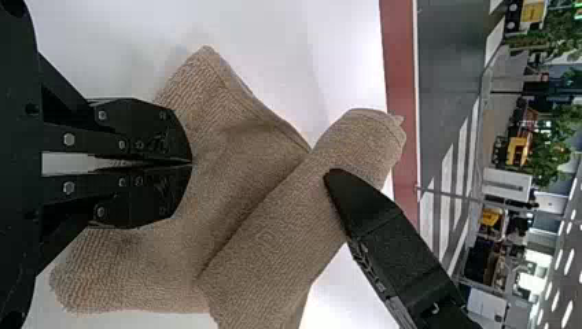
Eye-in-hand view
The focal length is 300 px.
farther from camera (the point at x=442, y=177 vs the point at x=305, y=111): the point at x=442, y=177
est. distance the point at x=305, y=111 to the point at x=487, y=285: 9.4 m
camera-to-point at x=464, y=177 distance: 5.6 m
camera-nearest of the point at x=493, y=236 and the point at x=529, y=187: the point at x=529, y=187
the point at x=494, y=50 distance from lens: 6.3 m
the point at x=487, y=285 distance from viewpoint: 7.5 m
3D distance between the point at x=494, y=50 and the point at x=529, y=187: 3.0 m
